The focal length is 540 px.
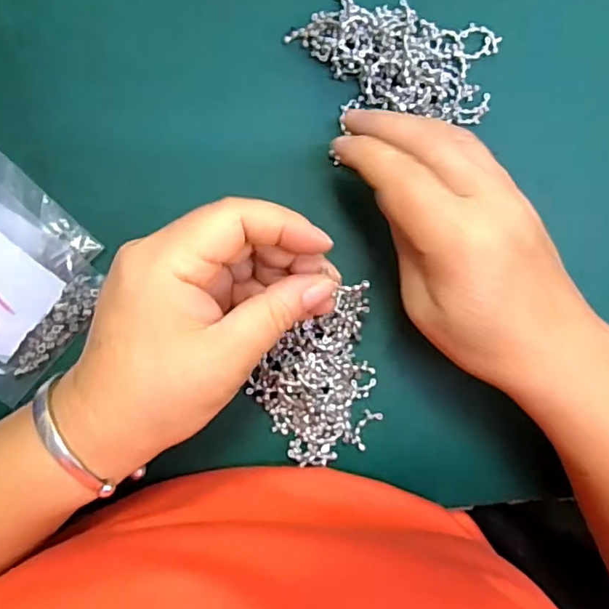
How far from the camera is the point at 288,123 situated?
10.92 inches

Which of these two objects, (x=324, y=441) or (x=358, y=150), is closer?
(x=358, y=150)

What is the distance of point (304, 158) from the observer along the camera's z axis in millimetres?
282

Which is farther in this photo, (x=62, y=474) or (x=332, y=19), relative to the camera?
(x=332, y=19)

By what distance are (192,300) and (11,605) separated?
0.114 meters

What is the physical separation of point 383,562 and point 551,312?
0.118m

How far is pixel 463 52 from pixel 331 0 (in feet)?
0.249

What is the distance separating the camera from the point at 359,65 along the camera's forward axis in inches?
10.20

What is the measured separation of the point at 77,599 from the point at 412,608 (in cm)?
11.5

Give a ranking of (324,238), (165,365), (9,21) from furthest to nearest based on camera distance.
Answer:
(9,21)
(324,238)
(165,365)

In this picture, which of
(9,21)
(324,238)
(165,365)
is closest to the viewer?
(165,365)

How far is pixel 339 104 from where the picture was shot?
272 millimetres

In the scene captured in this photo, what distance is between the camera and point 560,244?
304 millimetres

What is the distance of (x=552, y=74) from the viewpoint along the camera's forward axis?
278 millimetres

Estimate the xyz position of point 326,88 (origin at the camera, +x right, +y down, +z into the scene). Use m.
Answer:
(0.012, -0.114, 0.270)

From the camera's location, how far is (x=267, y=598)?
0.210 m

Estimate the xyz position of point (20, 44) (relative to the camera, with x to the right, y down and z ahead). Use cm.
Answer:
(-14.0, -12.9, 25.6)

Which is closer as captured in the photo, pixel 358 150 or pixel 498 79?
pixel 358 150

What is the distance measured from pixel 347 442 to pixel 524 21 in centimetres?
24.7

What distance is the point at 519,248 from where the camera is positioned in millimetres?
212

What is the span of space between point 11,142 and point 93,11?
0.077m

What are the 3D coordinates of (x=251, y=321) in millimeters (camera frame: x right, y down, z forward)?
(-20, 5, 210)

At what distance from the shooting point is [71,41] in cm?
26.0
